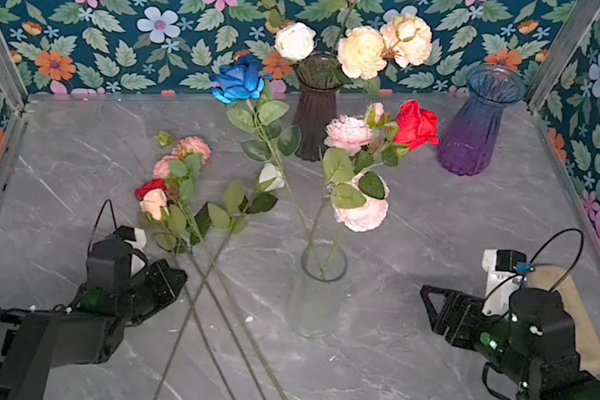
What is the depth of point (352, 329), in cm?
89.7
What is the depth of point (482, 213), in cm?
103.7
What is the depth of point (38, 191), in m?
1.066
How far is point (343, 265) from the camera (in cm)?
75.2
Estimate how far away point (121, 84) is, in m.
1.235
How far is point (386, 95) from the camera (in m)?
1.250
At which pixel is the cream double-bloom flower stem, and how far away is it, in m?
(364, 51), 0.776 m
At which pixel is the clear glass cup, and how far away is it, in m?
(323, 269), 0.792 m
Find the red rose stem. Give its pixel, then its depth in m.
(417, 126), 0.595 m
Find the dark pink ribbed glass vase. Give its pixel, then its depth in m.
(316, 77), 0.930 m
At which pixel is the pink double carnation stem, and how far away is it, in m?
(358, 196), 0.640 m
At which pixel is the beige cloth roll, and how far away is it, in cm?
(585, 342), 83.1 cm
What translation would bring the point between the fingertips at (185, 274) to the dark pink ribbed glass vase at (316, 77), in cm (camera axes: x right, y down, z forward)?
22.6, -34.1, -0.9
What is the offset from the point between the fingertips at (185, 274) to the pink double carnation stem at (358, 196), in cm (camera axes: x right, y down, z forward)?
24.0, -16.3, -29.9
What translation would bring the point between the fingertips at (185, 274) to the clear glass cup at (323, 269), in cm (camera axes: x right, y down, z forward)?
21.9, -4.2, -14.6
